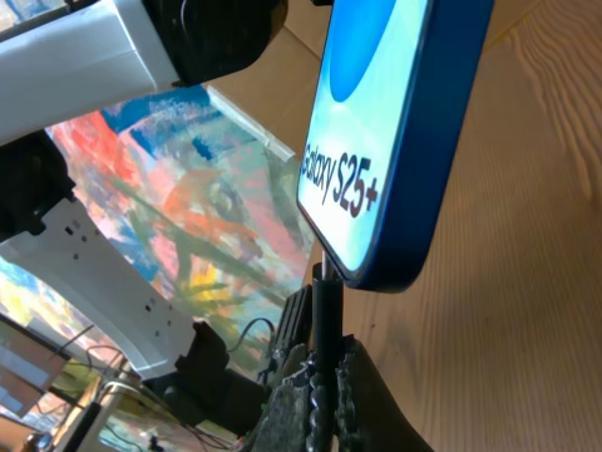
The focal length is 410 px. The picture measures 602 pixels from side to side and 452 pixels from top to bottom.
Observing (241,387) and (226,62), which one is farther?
(241,387)

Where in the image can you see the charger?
(326, 295)

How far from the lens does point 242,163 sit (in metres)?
1.005

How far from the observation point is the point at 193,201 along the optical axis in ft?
3.687

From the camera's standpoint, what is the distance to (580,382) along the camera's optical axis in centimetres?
25.3

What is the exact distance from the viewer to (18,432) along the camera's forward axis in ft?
9.314

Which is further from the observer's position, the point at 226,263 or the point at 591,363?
the point at 226,263

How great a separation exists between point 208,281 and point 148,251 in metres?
0.212

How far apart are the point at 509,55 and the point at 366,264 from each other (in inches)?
27.06

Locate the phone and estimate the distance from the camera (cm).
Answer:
(385, 150), 5.0 cm

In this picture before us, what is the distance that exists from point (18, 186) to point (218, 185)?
75.1 cm

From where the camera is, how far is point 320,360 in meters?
0.085

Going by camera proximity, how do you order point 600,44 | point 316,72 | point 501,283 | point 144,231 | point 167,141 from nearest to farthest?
point 501,283 < point 600,44 < point 316,72 < point 167,141 < point 144,231

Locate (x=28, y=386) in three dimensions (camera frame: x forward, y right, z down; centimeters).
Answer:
(187.2, -123.3, 72.3)

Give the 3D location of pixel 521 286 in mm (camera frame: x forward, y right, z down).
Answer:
(335, 185, 51)

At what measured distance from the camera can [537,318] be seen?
304mm

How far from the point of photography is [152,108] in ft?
3.141

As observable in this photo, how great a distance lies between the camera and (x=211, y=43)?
0.215 meters

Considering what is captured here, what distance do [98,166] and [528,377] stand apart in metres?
1.129
